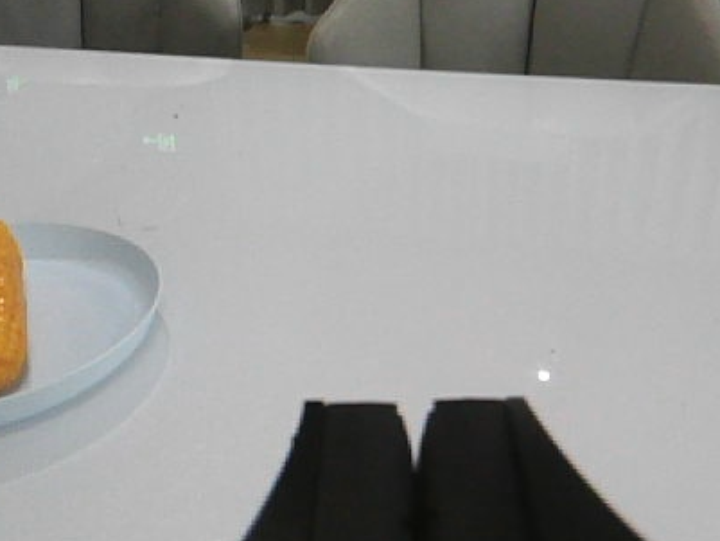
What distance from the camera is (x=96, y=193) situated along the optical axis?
631mm

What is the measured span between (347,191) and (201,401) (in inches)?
9.71

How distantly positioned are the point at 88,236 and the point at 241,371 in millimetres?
161

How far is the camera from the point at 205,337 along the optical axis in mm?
470

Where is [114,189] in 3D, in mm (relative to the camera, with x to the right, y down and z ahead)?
(-174, -58, 637)

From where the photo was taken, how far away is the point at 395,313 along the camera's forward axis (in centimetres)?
48.7

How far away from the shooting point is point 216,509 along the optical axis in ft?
1.191

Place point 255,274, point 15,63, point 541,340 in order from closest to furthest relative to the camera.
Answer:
point 541,340 → point 255,274 → point 15,63

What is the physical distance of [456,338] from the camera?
46.5 cm

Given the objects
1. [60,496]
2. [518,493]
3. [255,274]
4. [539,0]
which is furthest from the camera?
[539,0]

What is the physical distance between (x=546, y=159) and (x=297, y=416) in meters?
0.357

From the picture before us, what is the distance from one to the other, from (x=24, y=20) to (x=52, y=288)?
0.800m

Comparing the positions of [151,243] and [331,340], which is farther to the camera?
[151,243]

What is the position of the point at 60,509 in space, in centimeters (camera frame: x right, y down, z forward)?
(-11.9, 9.4, 36.5)

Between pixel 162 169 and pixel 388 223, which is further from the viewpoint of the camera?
pixel 162 169

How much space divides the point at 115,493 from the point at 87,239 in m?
0.213

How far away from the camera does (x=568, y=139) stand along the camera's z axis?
71.8 cm

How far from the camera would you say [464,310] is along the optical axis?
489 millimetres

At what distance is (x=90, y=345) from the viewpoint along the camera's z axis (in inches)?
18.27

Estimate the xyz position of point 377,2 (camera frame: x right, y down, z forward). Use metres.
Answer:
(0.020, -0.302, 0.986)

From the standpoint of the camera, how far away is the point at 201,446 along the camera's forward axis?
1.297 feet

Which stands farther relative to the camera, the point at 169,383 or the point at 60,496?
the point at 169,383

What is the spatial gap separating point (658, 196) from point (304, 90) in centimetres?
36.2
